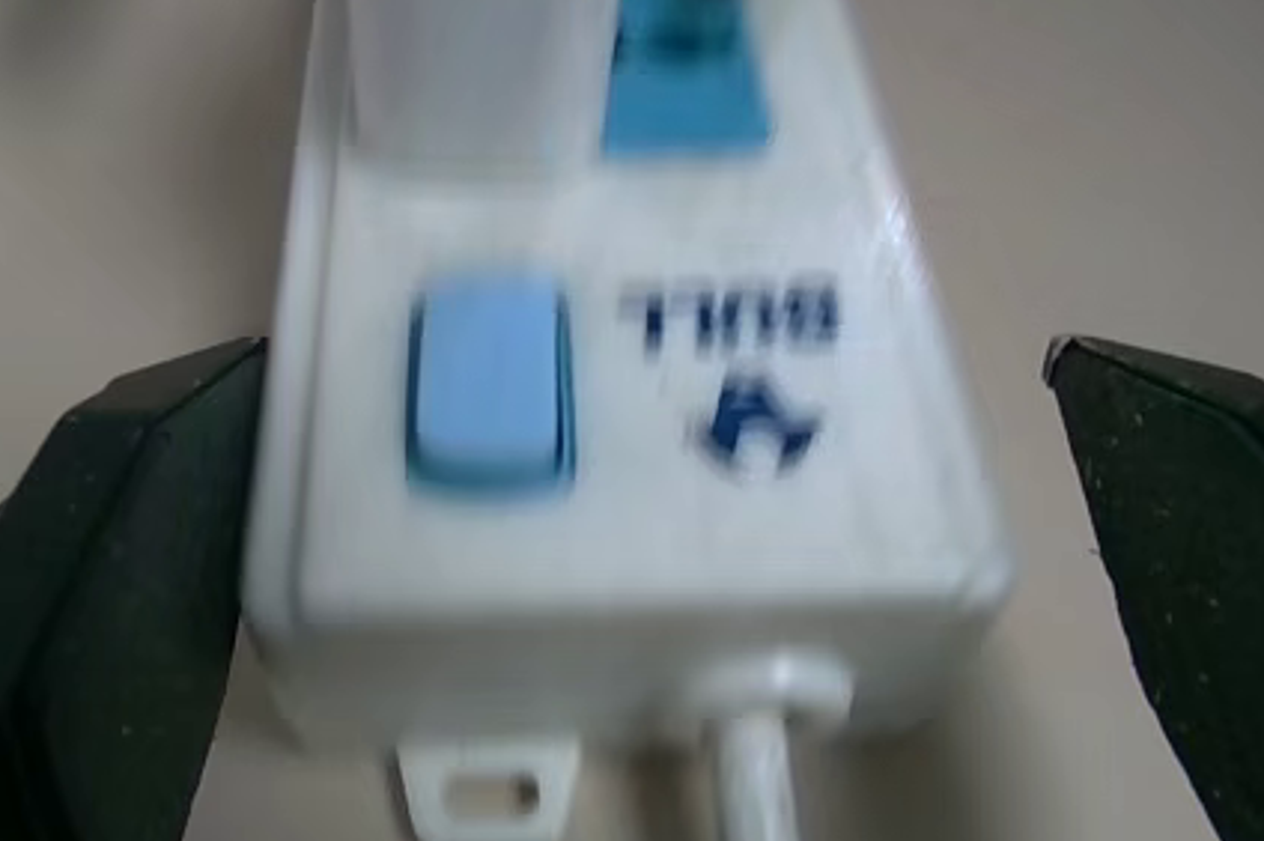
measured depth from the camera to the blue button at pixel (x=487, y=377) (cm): 9.4
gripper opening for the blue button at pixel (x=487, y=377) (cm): 1.2
